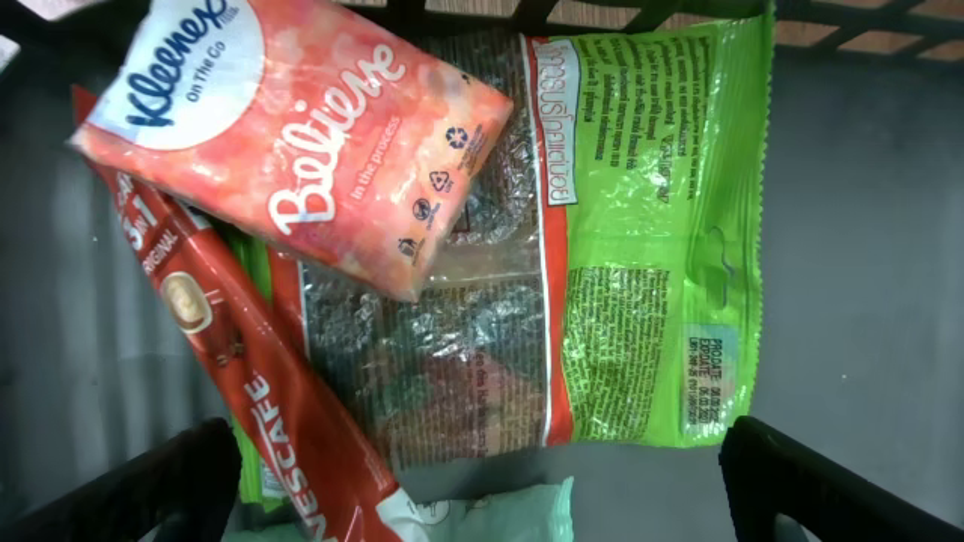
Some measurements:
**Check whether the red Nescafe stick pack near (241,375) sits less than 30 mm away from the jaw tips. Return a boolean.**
false

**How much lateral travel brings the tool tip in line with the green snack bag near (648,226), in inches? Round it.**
2 right

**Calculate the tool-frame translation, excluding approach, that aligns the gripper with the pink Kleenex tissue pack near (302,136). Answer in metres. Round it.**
0.03 left and 0.05 up

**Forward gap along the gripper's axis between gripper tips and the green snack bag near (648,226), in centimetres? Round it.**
7

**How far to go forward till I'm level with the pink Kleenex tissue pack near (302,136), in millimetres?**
25

